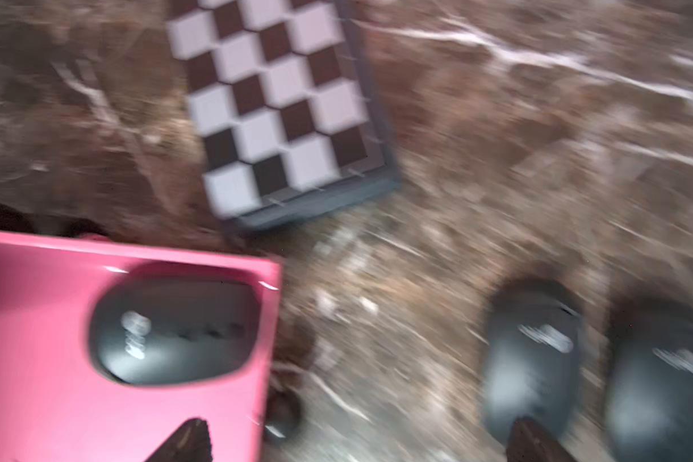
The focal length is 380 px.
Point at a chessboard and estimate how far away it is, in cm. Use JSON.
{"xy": [287, 119], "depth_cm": 25.0}
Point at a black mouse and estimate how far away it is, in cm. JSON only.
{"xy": [533, 317], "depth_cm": 22.4}
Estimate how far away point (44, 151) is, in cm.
31.4
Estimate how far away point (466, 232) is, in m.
0.263
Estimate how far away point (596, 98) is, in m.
0.263
